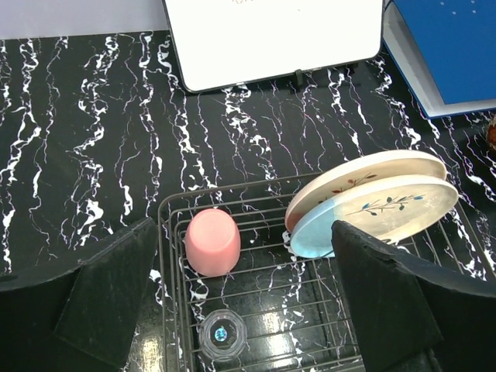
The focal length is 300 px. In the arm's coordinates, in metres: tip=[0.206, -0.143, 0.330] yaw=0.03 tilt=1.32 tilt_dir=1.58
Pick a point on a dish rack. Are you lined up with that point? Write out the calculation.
Dish rack: pixel (287, 296)
Where the gripper would land if lowered vertically: (225, 299)
Gap right in the picture ≈ 0.090 m
Gap up in the picture ≈ 0.006 m
Picture right, in the arm's axes = (cos(yaw), sin(yaw)) = (cos(0.03), sin(0.03)) = (1.000, 0.030)
Picture up, in the arm's axes = (-sin(yaw), cos(yaw)) = (-0.030, 1.000)
Move = gap right * picture right + gap up * picture up = 0.090 * (1.000, 0.030) + 0.006 * (-0.030, 1.000) = (0.090, 0.009) m
Target = tip + move = (0.206, -0.143) + (0.090, 0.009) = (0.296, -0.134) m
Length of the move = sqrt(0.090^2 + 0.009^2) = 0.090 m
Lined up (within 0.02 m)? 0.090 >= 0.02, so no
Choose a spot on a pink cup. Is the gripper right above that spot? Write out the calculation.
Pink cup: pixel (212, 240)
Where the gripper would land if lowered vertically: (225, 299)
Gap right in the picture ≈ -0.021 m
Gap up in the picture ≈ 0.049 m
Picture right, in the arm's axes = (cos(yaw), sin(yaw)) = (cos(0.03), sin(0.03)) = (1.000, 0.030)
Picture up, in the arm's axes = (-sin(yaw), cos(yaw)) = (-0.030, 1.000)
Move = gap right * picture right + gap up * picture up = -0.021 * (1.000, 0.030) + 0.049 * (-0.030, 1.000) = (-0.022, 0.048) m
Target = tip + move = (0.206, -0.143) + (-0.022, 0.048) = (0.184, -0.095) m
Length of the move = sqrt((-0.022)^2 + 0.048^2) = 0.053 m
Lined up (within 0.02 m)? 0.053 >= 0.02, so no
